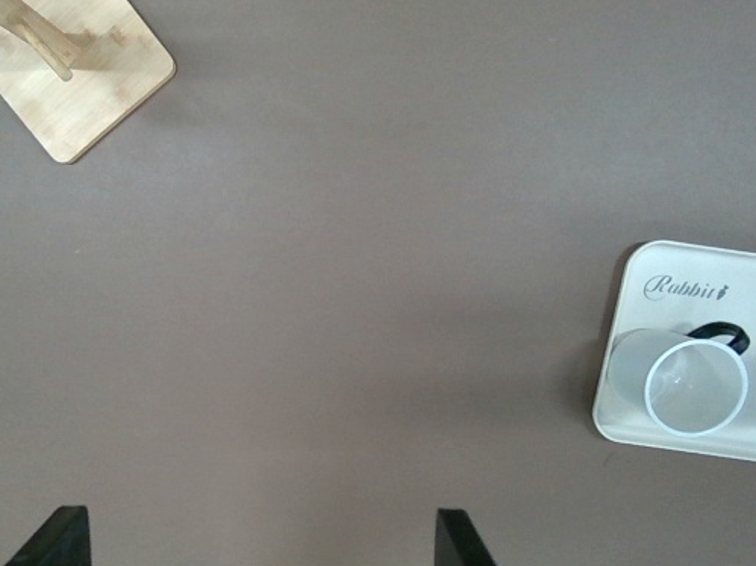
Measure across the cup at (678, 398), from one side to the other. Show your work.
Real size ≈ 9.7 cm
Opposite edges: (678, 333), (678, 435)
Size in the image = 435 − 333 = 102 px
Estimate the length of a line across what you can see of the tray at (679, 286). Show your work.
Real size ≈ 22.0 cm
Opposite edges: (683, 449), (712, 249)
Size in the image = √((712 − 683)² + (449 − 249)²) = 202 px
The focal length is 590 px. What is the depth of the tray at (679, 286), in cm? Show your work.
Distance = focal length × real size ÷ size in the image = 590 × 22.0 ÷ 202 = 64.3 cm
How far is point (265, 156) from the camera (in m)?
0.610
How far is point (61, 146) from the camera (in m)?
0.606
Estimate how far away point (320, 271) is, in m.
0.626
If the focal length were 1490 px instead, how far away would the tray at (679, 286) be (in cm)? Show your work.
Distance = focal length × real size ÷ size in the image = 1490 × 22.0 ÷ 202 = 162.3 cm
